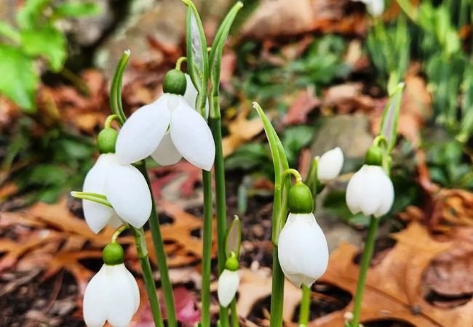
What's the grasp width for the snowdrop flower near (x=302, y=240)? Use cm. It measures about 1.3 cm.
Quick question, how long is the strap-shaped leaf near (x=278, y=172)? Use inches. Looks like 1.6 in.
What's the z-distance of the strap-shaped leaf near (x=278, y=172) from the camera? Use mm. The depth is 254 mm.
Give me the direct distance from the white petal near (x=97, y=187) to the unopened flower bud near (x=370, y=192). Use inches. Around 3.5 in, point to point.
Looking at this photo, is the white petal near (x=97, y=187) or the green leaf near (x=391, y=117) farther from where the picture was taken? The green leaf is further away.
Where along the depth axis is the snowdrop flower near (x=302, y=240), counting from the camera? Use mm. 239 mm.
